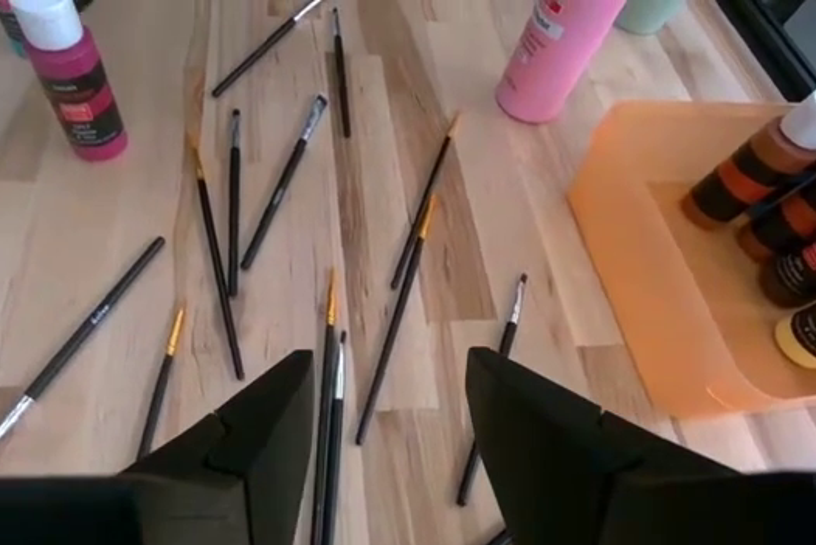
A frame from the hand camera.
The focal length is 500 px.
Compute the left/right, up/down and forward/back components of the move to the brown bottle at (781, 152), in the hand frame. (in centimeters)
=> 23.8 centimeters to the right, 2.3 centimeters up, 20.0 centimeters forward
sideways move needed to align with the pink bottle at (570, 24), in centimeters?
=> 12.5 centimeters to the right
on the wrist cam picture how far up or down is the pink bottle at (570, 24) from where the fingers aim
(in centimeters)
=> 9.6 centimeters up
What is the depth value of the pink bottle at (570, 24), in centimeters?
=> 31.0 centimeters
